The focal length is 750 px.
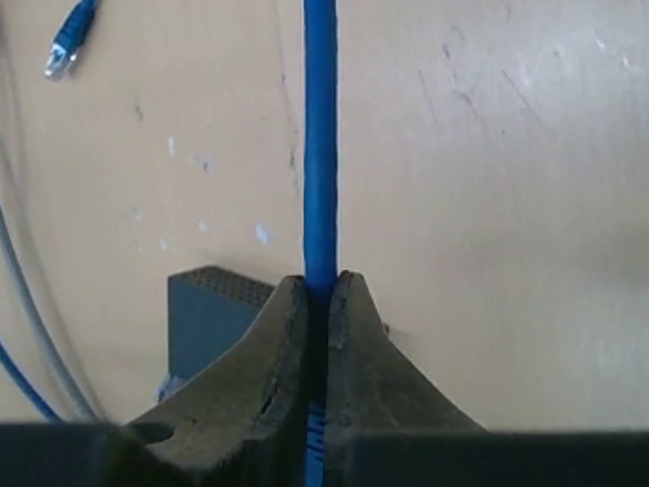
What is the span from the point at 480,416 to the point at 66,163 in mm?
264

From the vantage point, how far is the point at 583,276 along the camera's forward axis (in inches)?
8.67

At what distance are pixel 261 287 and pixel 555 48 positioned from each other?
15.2cm

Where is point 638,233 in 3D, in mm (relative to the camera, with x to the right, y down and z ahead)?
(89, -3, 207)

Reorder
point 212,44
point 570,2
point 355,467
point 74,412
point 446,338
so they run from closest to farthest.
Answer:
point 355,467 < point 570,2 < point 446,338 < point 212,44 < point 74,412

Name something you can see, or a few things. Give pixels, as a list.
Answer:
- blue cable (312,21)

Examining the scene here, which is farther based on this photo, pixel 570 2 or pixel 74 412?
pixel 74 412

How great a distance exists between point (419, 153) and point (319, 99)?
0.406 feet

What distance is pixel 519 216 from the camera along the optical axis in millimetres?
231

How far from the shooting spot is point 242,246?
32.1 centimetres

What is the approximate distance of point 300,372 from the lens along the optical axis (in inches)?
3.87

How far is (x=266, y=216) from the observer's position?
0.308 meters

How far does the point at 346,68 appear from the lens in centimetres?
26.6

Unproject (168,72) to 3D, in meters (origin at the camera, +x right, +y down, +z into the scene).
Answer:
(-0.070, -0.077, 0.333)

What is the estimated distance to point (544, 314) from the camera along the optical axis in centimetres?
23.1

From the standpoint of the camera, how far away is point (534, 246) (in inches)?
9.03

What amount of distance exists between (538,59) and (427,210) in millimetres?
64

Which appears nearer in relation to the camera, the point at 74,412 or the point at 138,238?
the point at 138,238
